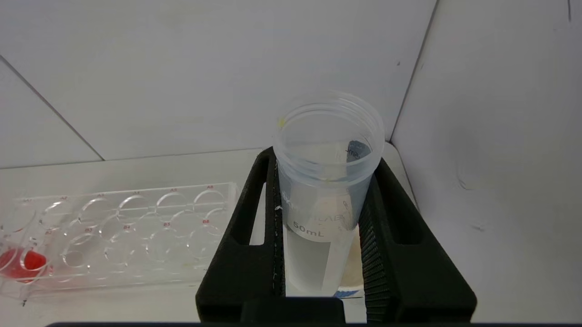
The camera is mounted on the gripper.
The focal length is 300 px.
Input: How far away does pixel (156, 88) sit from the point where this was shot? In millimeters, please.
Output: 314mm
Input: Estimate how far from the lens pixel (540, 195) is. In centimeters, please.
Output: 16.9cm
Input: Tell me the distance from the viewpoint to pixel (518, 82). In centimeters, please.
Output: 17.6cm
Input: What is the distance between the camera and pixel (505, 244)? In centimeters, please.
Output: 20.1cm
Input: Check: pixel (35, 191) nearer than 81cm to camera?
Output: yes
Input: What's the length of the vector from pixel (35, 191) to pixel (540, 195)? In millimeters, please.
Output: 527mm
